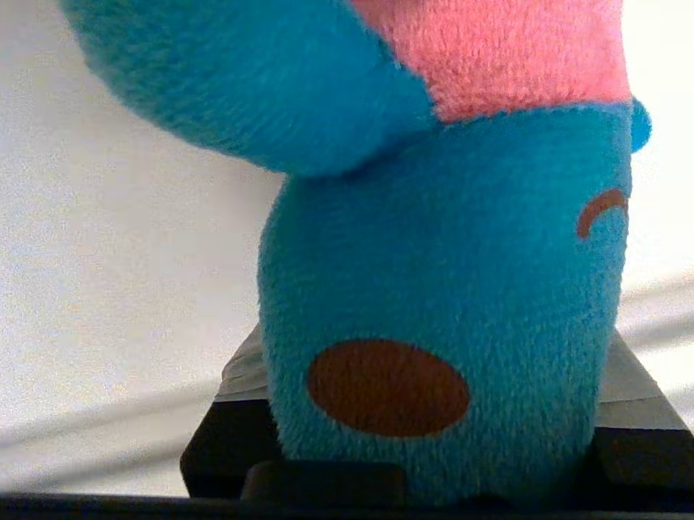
> How much distance separates the camera from the spot at (682, 247)? [centimetres]
20.3 centimeters
> Camera distance of the spot at (677, 76)? [centimetres]
18.0 centimeters
> What's the distance to the spot at (99, 248) from the camera position? [centimetres]
18.3 centimeters
> How far is the spot at (677, 76) from the spot at (30, 110)? [centimetres]
24.5 centimeters
> Find the distance between the spot at (147, 243) and the camera. [centimetres]
18.4 centimeters
> distance from camera to the spot at (30, 110)? [centimetres]
17.0 centimeters
> Give me the range from the camera to the spot at (7, 152). [centimetres]
17.3 centimeters
